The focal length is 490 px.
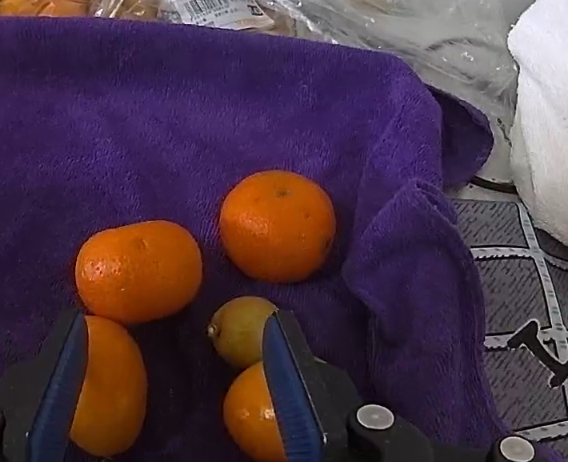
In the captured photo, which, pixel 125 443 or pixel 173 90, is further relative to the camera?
pixel 173 90

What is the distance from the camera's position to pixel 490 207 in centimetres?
21.6

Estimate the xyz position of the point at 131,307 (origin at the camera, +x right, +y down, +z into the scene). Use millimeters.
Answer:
(-44, 23, 139)

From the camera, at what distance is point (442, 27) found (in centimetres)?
29.0

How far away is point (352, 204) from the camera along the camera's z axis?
0.200 m

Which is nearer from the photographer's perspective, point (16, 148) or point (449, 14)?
point (16, 148)

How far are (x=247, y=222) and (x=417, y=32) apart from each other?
0.198 meters

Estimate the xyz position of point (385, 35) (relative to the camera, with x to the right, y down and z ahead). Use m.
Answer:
(0.063, -0.111, 0.269)

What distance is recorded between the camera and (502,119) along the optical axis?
0.257 m

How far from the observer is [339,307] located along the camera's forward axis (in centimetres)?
17.3

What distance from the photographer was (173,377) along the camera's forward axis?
14.9cm

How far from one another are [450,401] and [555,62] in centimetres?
18.2

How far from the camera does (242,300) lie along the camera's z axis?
0.482 ft

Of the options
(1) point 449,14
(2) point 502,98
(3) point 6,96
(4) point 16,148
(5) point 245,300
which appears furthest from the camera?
(1) point 449,14

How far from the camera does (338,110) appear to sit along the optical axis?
0.227 metres

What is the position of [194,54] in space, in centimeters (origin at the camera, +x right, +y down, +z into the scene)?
(-4.1, -8.5, 22.4)

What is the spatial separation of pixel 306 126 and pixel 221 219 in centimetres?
7.7

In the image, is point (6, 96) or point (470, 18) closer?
point (6, 96)

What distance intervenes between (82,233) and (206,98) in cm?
9.3

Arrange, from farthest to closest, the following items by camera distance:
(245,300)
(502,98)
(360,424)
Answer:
(502,98)
(245,300)
(360,424)

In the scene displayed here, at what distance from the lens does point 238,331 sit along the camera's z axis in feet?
0.473

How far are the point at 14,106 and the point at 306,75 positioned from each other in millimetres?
148
